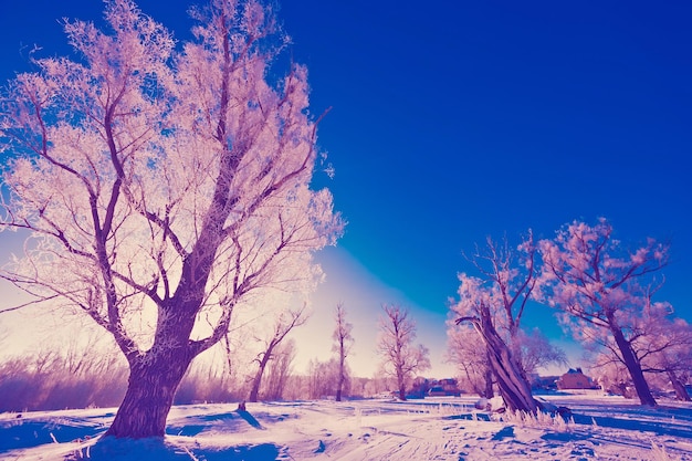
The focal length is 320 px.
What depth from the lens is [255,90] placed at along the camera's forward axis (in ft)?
24.9

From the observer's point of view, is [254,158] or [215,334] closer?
[215,334]

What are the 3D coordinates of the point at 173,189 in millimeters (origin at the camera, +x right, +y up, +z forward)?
(-3347, 791, 6219)

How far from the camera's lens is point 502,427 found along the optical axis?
5.48m

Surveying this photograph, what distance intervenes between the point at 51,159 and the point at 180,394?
19.2 meters

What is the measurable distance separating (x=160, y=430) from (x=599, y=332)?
19458mm

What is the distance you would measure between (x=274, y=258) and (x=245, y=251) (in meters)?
0.64

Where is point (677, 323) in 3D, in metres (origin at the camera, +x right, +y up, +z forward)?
(17.54, -4.92, 17.03)

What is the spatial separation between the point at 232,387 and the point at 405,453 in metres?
22.1

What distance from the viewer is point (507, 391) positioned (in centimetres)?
788

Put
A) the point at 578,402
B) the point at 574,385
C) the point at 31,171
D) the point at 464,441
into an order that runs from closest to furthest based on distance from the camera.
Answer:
the point at 464,441 → the point at 31,171 → the point at 578,402 → the point at 574,385

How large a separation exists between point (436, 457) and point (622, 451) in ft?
7.16

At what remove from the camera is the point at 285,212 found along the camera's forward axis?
741 centimetres

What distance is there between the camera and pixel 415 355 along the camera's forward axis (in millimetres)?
34625

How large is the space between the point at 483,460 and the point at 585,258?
17.2m

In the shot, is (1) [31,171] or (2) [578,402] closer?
(1) [31,171]

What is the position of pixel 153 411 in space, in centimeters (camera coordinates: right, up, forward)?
(-309, -290, 514)

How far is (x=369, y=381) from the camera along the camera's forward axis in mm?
50469

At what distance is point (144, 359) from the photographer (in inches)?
212

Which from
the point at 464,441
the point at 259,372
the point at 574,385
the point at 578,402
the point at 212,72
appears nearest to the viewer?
the point at 464,441

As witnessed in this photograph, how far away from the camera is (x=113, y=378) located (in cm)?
1606

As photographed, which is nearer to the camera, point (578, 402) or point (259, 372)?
point (578, 402)

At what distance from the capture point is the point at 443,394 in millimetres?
47844
